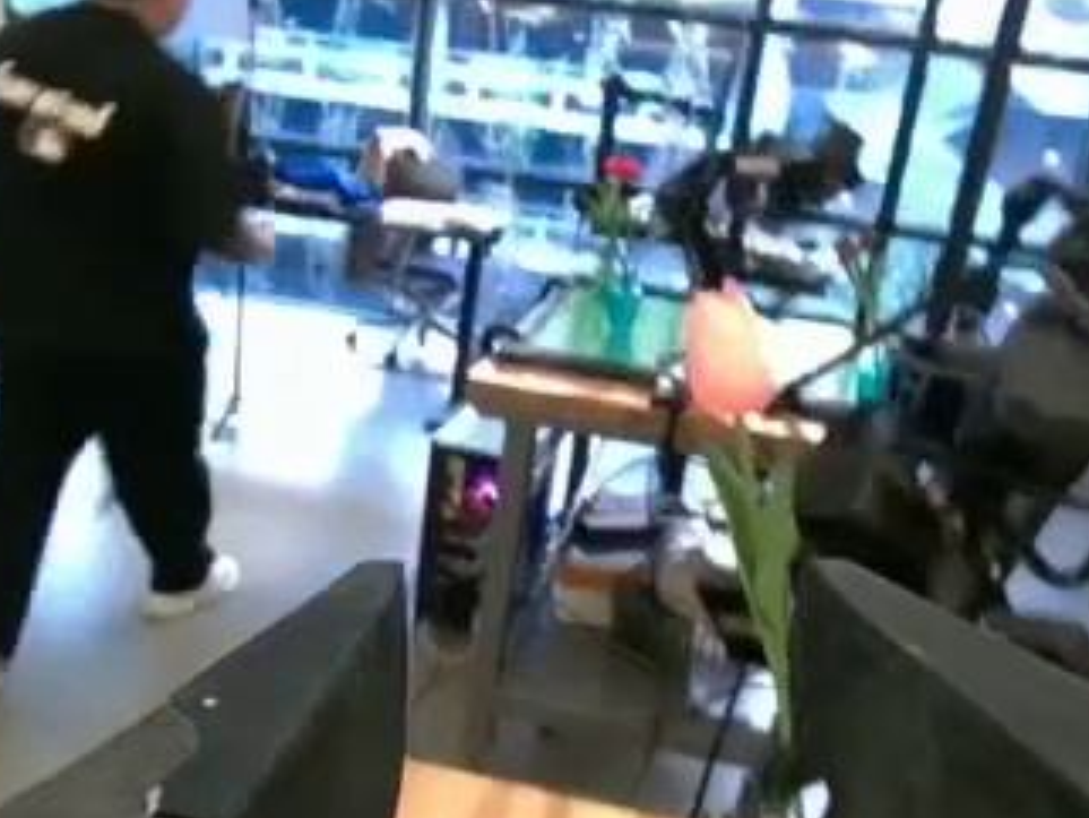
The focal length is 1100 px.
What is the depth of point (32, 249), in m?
1.917
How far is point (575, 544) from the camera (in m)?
2.490
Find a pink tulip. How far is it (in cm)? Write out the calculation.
Location: (731, 375)
Edges: (710, 294), (739, 420)
Apparent size = √((739 − 710)² + (420 − 294)²) = 129 px
Physical size ≈ 4.9 cm
Depth = focal length × physical size ÷ apparent size = 1100 × 4.9 ÷ 129 = 41.8 cm
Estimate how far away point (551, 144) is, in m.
4.820
